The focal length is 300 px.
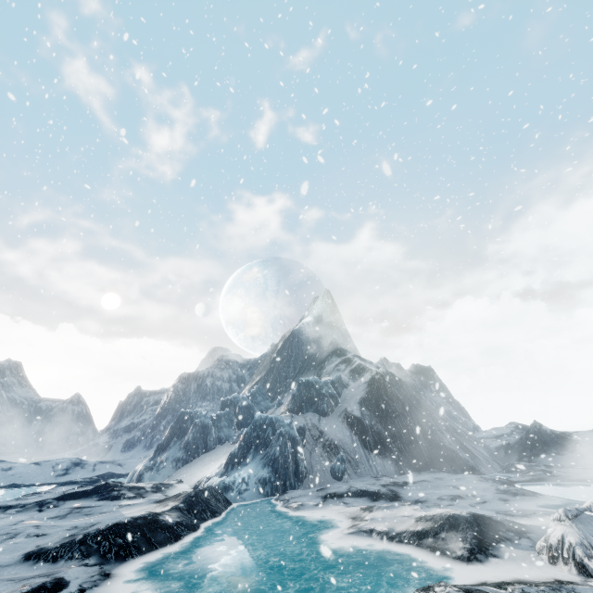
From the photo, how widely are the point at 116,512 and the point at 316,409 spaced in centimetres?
2034

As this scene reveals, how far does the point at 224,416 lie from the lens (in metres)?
39.8

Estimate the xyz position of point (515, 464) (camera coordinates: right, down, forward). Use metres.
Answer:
(19.64, 15.07, 26.58)

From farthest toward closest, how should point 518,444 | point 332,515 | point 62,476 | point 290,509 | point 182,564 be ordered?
point 62,476, point 518,444, point 290,509, point 332,515, point 182,564

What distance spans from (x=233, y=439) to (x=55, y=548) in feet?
83.4

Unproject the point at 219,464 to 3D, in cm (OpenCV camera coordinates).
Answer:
(-725, 1575, 2777)

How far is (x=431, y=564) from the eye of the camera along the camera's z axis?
9.25 metres

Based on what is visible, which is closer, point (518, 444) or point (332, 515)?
point (332, 515)

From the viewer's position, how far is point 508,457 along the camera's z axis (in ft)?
109

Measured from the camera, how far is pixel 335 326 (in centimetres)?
5588

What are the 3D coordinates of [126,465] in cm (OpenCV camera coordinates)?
(-2801, 2786, 4884)

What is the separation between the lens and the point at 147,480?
28984 mm

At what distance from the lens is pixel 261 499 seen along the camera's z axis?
20703mm

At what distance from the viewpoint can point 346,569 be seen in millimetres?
9562

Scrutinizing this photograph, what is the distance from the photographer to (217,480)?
21.4m

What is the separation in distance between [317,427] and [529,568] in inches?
894

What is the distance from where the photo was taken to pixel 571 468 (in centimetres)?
2450

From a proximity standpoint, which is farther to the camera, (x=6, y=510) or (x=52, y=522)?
(x=6, y=510)

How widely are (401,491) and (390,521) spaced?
24.4ft

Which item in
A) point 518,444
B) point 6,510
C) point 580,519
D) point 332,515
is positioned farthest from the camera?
point 518,444

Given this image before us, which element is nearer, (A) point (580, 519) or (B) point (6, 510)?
(A) point (580, 519)

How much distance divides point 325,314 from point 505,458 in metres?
36.6

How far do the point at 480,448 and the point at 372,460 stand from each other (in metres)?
12.9
